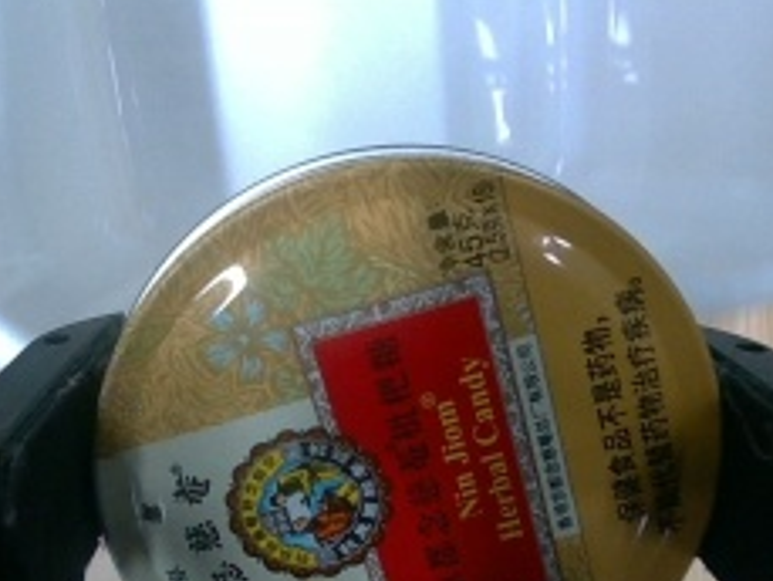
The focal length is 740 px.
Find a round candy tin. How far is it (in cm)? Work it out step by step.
Location: (410, 407)
Opposite edges: (102, 440), (717, 440)
Size in the image = 717 - 102 = 615 px
True size: about 6.9 cm
Distance from the camera = focal length * true size / size in the image = 740 * 6.9 / 615 = 8.3 cm
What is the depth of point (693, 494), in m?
0.082
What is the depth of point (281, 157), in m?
0.248
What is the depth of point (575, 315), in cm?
7.7
